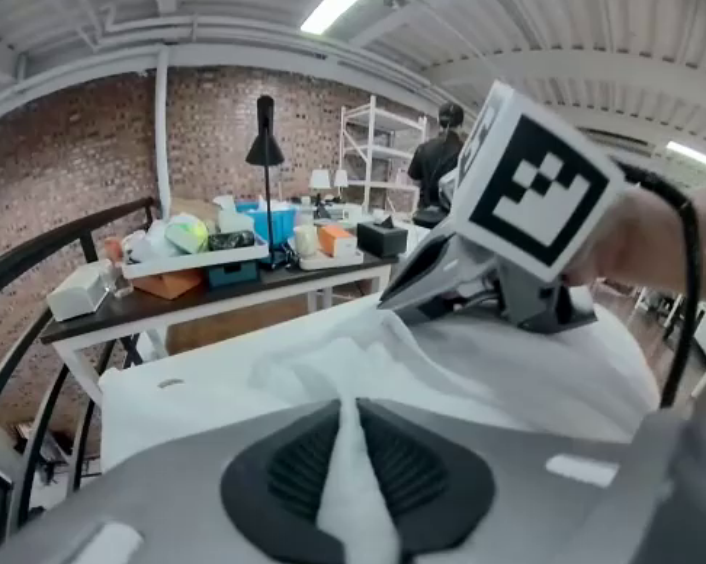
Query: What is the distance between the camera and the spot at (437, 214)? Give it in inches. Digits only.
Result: 55.6
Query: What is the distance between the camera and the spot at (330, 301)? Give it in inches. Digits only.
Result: 64.3
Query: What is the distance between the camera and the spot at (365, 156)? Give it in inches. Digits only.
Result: 98.4
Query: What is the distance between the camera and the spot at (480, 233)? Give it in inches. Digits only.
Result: 3.9
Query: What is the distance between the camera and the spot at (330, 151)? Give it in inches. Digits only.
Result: 106.3
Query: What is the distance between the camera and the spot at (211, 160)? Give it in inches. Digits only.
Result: 77.6
